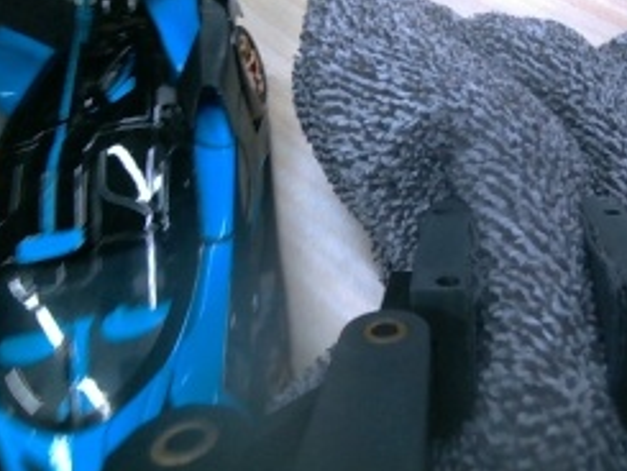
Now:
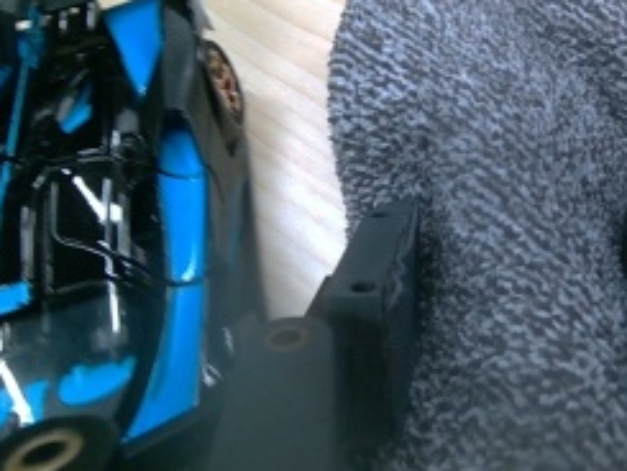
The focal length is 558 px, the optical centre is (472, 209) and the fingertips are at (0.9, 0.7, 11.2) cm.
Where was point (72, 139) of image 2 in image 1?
[117, 107]
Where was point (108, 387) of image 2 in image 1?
[146, 327]
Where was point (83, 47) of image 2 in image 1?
[126, 25]
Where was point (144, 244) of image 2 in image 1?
[180, 204]
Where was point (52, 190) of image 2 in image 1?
[101, 152]
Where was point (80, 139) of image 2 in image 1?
[125, 108]
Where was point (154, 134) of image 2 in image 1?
[192, 107]
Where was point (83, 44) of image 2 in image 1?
[126, 23]
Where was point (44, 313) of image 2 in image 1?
[93, 258]
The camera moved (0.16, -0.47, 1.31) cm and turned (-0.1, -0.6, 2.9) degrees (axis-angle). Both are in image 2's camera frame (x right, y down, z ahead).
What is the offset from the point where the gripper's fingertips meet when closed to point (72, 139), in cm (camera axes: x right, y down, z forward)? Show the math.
In image 1: (117, 107)
Lens distortion: small
Corrected for the turn = (117, 107) rotated by (0.1, 0.6, -2.9) degrees = (120, 125)
Shift in x = 120 − 72 = 48 px
Pixels from centre = 120 − 472 = -352 px
Depth = (focal length × move right − pixels from centre × move ahead) / shift = (558 × 0.16 − (-352) × 1.31) / 48 = (89.28 − (-461.12)) / 48 = 550.4 / 48 = 11.5 cm
Right of the camera = (x − centre x) × depth / focal length = (72 − 472) × 11.5 / 558 = -8.2 cm
Down from the camera = (y − centre y) × depth / focal length = (139 − 209) × 11.5 / 558 = -1.4 cm
From the fingertips = (right, down, depth) − fingertips = (-8.2, -1.4, 11.5) − (0.9, 0.7, 11.2) = (-9.1, -2.1, 0.3) cm
If I closed now, would that point be between the fingertips? no
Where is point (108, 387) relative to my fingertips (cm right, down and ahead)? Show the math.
In image 1: (146, 327)
Lens distortion: small
Corrected for the turn = (146, 327) rotated by (0.1, 0.6, -2.9) degrees = (160, 341)
Shift in x = 160 − 108 = 52 px
Pixels from centre = 160 − 472 = -312 px
Depth = (focal length × move right − pixels from centre × move ahead) / shift = (558 × 0.16 − (-312) × 1.31) / 52 = (89.28 − (-408.72)) / 52 = 498 / 52 = 9.6 cm
Right of the camera = (x − centre x) × depth / focal length = (108 − 472) × 9.6 / 558 = -6.3 cm
Down from the camera = (y − centre y) × depth / focal length = (387 − 209) × 9.6 / 558 = 3.1 cm
From the fingertips = (right, down, depth) − fingertips = (-6.3, 3.1, 9.6) − (0.9, 0.7, 11.2) = (-7.2, 2.4, -1.6) cm
If I closed now, would that point be between the fingertips? no
